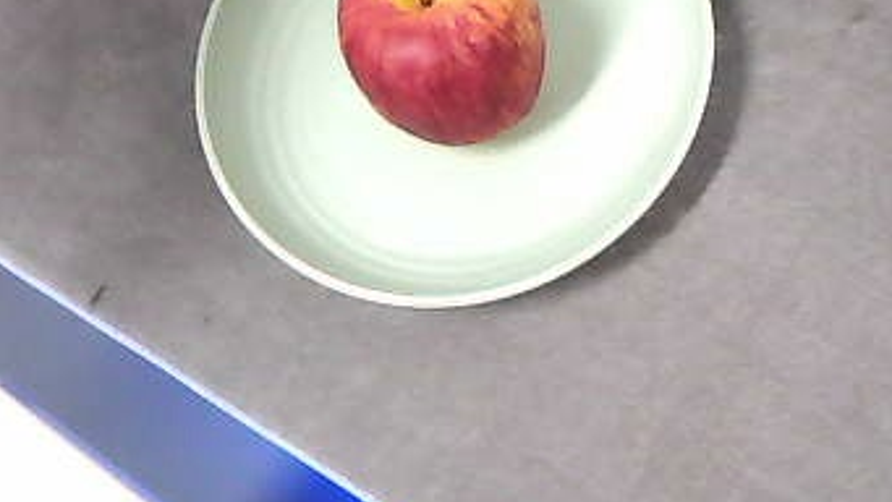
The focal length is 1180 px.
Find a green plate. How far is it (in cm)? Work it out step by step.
Pixel: (391, 218)
Opposite edges: (197, 66), (710, 66)
Size in the image = 710 − 197 = 513 px
True size ≈ 19.6 cm
Distance = focal length × true size / size in the image = 1180 × 19.6 / 513 = 45.1 cm
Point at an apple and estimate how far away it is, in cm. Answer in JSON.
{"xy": [438, 11], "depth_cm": 39.6}
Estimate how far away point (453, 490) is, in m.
0.42
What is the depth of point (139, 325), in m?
0.45
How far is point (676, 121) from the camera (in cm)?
43.5
